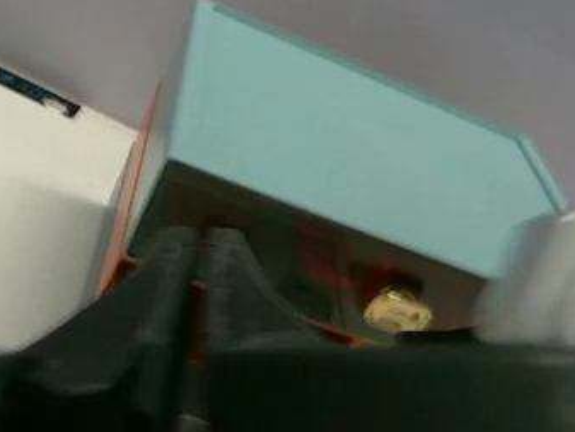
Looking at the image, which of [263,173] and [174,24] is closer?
[263,173]

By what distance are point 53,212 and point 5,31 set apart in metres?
0.25

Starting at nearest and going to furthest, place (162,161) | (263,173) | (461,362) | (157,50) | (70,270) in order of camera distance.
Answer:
(461,362) < (162,161) < (263,173) < (70,270) < (157,50)

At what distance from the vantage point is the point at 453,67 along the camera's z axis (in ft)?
2.29

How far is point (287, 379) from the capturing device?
0.03 m

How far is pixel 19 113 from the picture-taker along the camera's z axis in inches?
27.44

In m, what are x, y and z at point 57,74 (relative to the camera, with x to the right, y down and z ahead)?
(-0.266, -0.163, 0.743)

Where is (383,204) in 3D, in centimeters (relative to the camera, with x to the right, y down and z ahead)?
(5.8, -0.8, 42.2)

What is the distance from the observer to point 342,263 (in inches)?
15.83

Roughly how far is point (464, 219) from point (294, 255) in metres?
0.13

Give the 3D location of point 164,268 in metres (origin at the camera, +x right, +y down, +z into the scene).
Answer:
(-0.021, 0.009, 0.113)

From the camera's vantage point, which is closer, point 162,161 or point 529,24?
point 162,161

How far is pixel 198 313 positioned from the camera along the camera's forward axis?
4.05 inches

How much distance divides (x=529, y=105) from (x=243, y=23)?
34.1 cm

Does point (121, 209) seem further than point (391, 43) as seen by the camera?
No

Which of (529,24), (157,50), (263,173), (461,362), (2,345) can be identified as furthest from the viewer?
(157,50)

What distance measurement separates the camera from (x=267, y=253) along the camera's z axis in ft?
1.29

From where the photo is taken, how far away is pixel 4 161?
632 millimetres

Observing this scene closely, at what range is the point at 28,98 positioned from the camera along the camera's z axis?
2.376ft

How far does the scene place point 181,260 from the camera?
11.8 cm

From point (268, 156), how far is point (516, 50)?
1.284ft

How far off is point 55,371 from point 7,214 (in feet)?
1.85
